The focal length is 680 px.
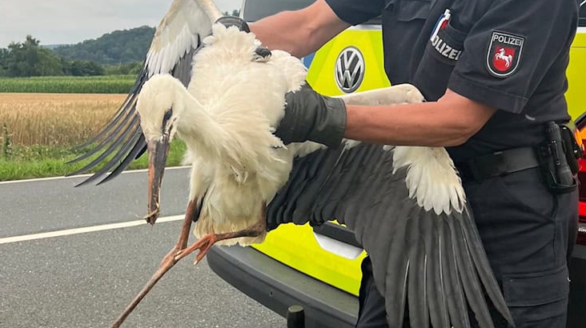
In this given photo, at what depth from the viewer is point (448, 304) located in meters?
1.73

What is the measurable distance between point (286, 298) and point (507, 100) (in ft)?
4.36

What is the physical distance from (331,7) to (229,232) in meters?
0.79

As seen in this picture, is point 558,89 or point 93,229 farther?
point 93,229

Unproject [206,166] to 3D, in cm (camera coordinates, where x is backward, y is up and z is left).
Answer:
(-183, -1, 23)

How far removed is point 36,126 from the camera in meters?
11.5

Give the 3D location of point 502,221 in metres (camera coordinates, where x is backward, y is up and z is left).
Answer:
(-1.75, -0.15, -0.55)

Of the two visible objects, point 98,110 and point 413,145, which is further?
point 98,110

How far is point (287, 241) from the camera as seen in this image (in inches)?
111

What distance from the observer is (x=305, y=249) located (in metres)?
2.71

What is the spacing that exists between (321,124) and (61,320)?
2.53 meters

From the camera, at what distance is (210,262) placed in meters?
3.08

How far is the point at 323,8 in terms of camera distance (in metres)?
2.20

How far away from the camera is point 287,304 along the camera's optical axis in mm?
2572

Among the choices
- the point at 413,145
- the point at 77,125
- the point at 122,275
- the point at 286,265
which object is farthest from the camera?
the point at 77,125

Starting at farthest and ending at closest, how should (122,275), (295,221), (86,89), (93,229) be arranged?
1. (86,89)
2. (93,229)
3. (122,275)
4. (295,221)

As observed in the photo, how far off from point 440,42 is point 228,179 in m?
0.66

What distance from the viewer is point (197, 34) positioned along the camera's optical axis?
253cm

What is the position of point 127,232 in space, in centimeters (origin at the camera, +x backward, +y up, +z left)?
(-528, -52, 126)

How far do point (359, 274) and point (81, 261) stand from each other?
8.91ft

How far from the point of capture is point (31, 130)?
11.4m

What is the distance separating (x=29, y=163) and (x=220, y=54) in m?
7.94

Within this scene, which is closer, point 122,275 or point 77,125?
point 122,275
